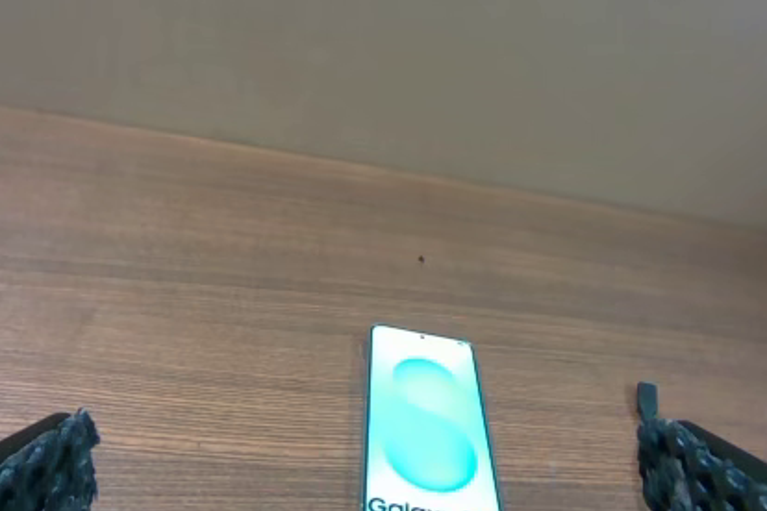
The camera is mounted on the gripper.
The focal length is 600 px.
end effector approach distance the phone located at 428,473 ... 147 mm
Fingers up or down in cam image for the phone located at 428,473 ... down
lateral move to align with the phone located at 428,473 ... right: 26 mm
